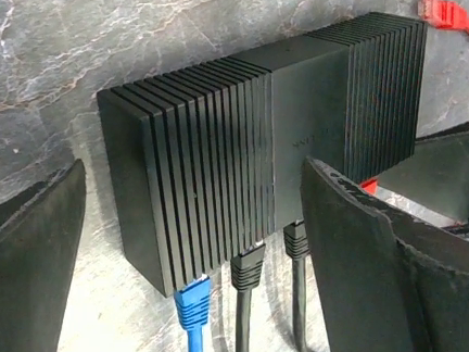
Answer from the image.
Question: Would someone who claims the red plug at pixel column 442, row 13 lies left of the image centre be mistaken?
Answer: Yes.

Question: If a pan meant to centre the red plug went the right way but far too far, which edge of the view would the red plug drift toward, right or left?
Answer: Left.

